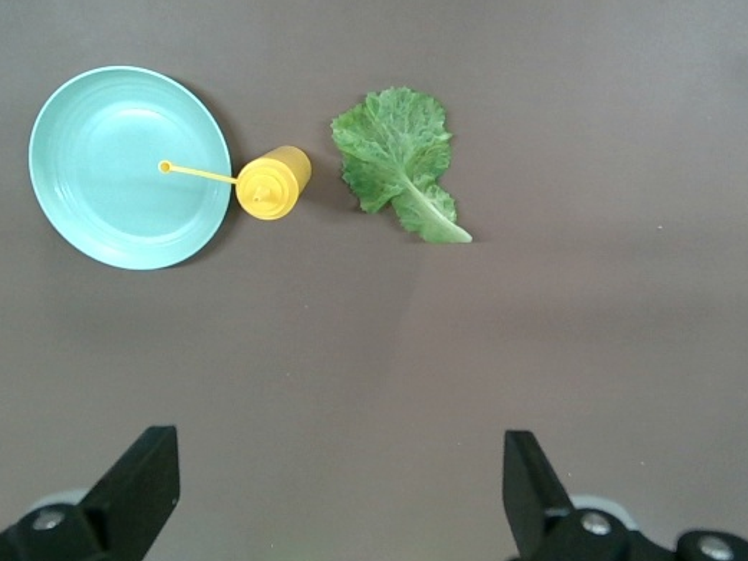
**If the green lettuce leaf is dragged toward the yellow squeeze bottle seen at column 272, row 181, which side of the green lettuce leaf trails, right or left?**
Right.

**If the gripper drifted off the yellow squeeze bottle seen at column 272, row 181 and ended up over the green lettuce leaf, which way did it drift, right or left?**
Right.

